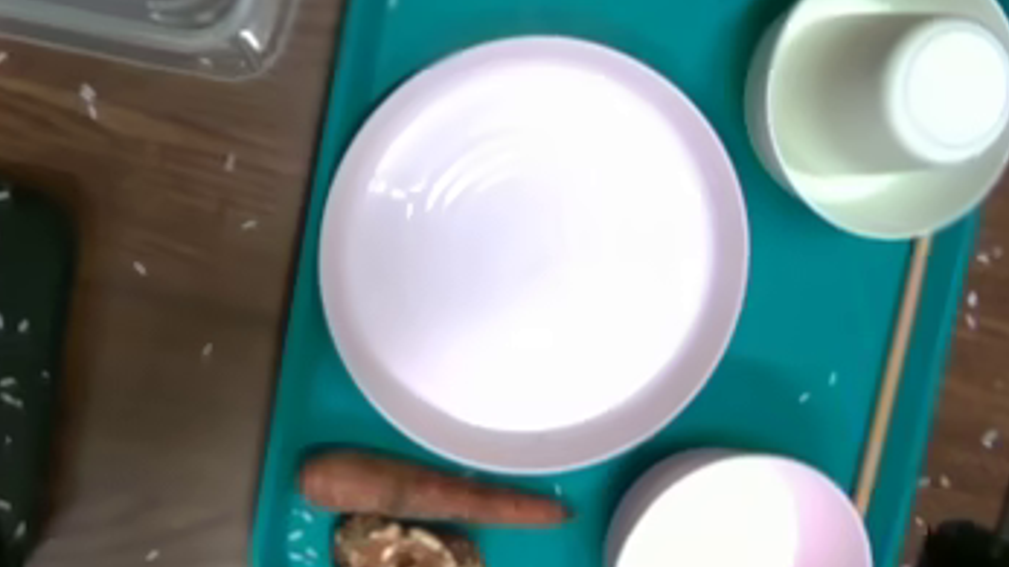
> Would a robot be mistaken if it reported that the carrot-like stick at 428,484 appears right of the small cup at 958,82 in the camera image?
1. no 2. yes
2
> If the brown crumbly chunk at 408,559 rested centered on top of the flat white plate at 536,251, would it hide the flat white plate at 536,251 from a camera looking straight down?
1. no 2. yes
1
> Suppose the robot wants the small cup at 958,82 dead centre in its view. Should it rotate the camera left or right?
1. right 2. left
1
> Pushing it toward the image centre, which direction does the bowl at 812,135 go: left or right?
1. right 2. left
2
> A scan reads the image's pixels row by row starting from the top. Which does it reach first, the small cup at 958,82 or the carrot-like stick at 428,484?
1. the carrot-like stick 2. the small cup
2
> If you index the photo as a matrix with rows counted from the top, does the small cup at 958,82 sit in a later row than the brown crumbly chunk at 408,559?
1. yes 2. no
2
